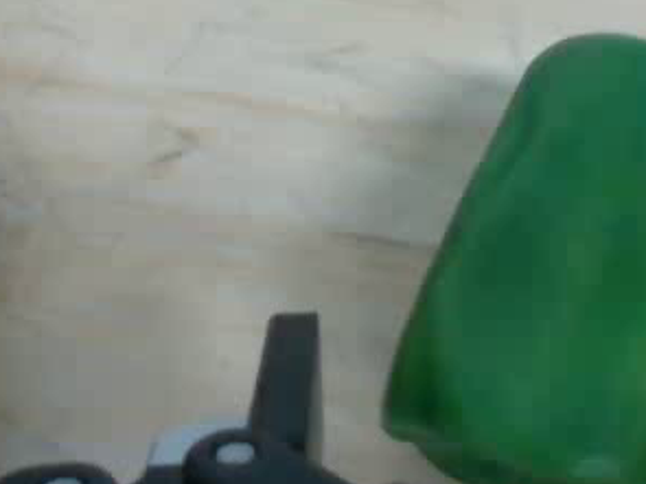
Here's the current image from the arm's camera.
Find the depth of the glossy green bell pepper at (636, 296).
19.5 cm
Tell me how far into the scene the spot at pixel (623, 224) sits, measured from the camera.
19.8 cm
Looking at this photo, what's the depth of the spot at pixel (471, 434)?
19.2 cm
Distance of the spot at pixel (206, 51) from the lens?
25.9 cm
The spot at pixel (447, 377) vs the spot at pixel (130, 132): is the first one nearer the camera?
yes
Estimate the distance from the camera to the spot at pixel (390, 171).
25.2 cm
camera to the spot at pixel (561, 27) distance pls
25.9 cm
